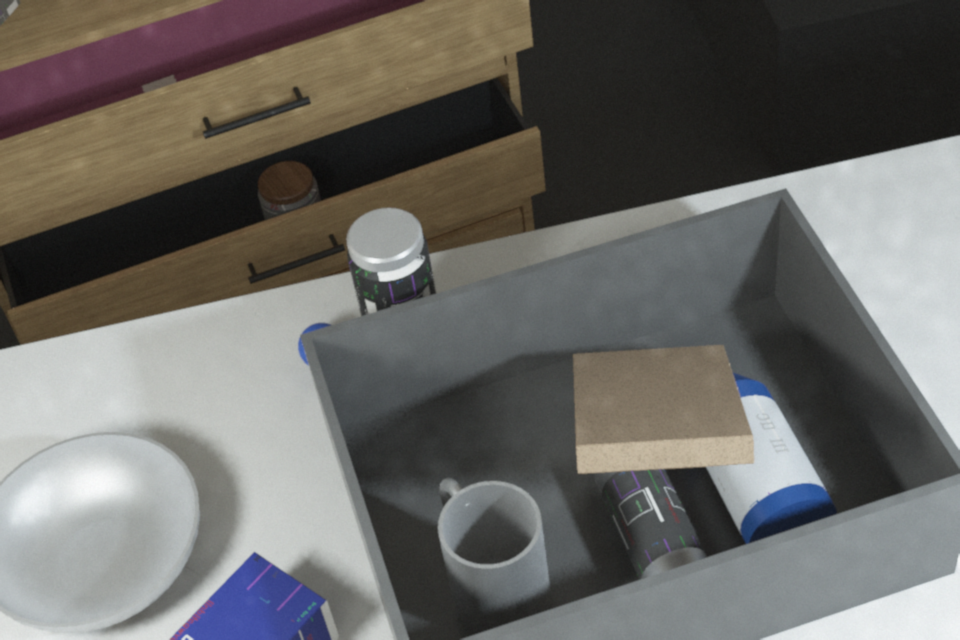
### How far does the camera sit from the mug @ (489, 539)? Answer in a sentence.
The distance from the camera to the mug @ (489, 539) is 3.8 feet.

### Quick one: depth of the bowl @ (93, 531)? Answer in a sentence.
The depth of the bowl @ (93, 531) is 4.0 feet.

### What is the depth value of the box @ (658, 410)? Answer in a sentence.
The box @ (658, 410) lies at roughly 3.5 feet from the camera.

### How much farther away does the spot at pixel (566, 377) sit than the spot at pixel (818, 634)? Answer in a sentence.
The depth of the spot at pixel (566, 377) exceeds that of the spot at pixel (818, 634) by 0.6 feet.

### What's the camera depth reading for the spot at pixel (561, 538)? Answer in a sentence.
Along the camera's viewing axis, the spot at pixel (561, 538) is 3.9 feet out.

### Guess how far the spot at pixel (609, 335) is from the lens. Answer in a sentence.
In camera coordinates, the spot at pixel (609, 335) has a depth of 4.2 feet.

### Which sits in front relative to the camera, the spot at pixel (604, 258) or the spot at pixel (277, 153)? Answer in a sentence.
Between the spot at pixel (277, 153) and the spot at pixel (604, 258), the nearer to the camera turns out to be the spot at pixel (604, 258).

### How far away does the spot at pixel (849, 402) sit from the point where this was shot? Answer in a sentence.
From the viewpoint of this photo, the spot at pixel (849, 402) is 4.0 feet away.

